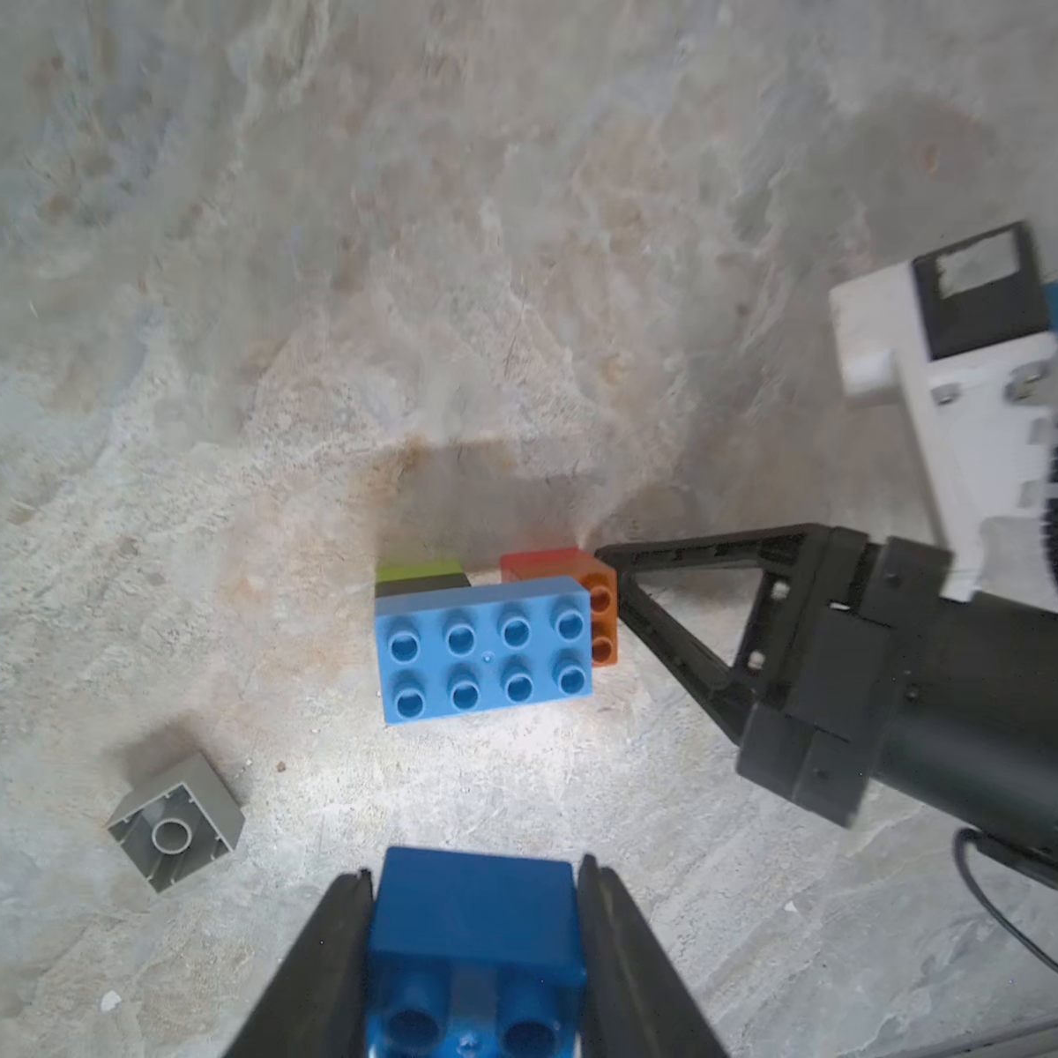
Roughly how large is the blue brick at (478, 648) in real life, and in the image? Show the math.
True size: about 6.1 cm
Edge pixels: (379, 661), (590, 635)
Apparent size = sqrt((590 - 379)^2 + (661 - 635)^2) = 213 px
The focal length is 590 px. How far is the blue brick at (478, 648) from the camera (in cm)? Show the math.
Depth = focal length * true size / apparent size = 590 * 6.1 / 213 = 16.9 cm
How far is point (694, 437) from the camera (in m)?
0.227
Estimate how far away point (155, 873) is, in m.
0.207
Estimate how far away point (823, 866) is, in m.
0.279
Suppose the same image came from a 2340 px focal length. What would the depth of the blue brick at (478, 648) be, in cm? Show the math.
Depth = focal length * true size / apparent size = 2340 * 6.1 / 213 = 67.0 cm
